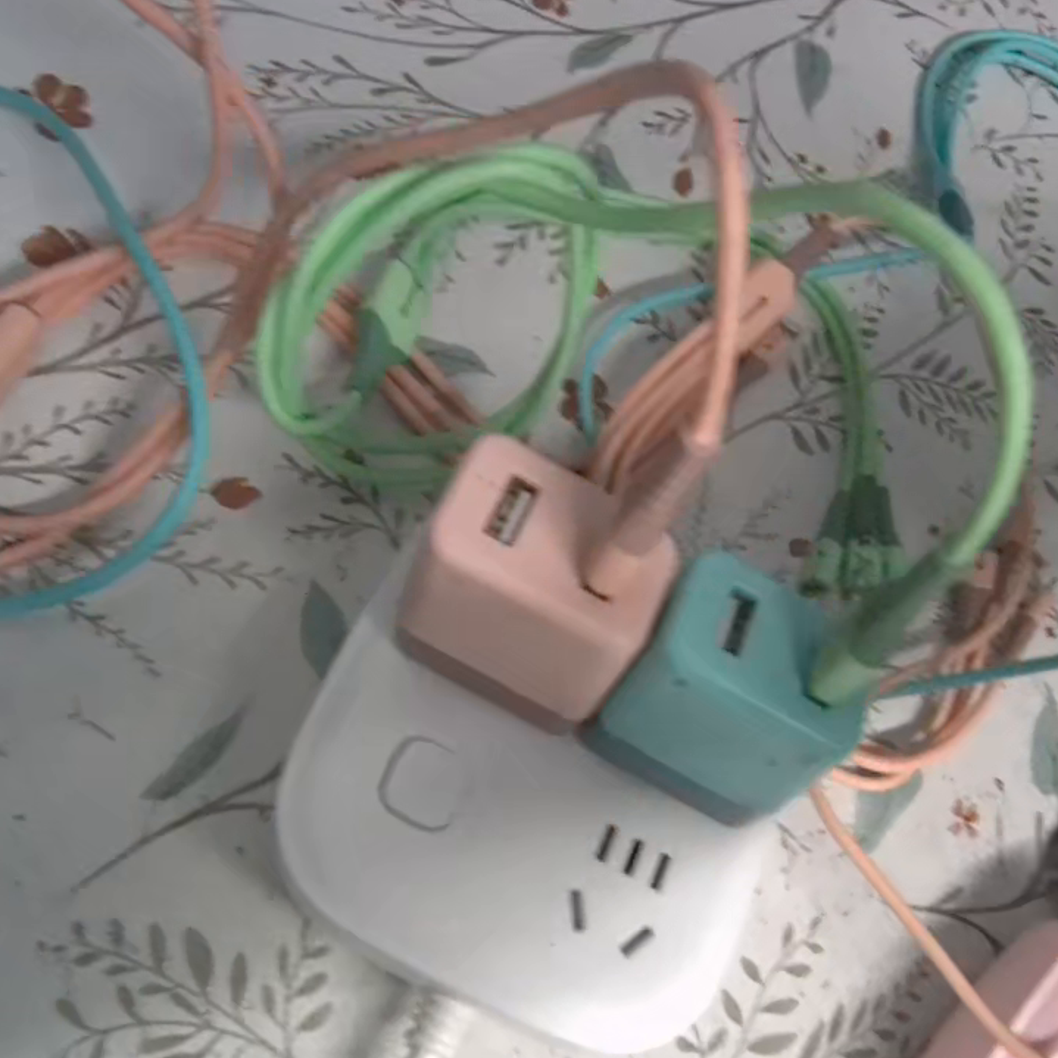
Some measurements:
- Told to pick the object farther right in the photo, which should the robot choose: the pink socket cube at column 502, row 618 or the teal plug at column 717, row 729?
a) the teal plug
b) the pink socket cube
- a
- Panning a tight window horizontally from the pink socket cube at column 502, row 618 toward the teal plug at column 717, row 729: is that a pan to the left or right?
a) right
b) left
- a
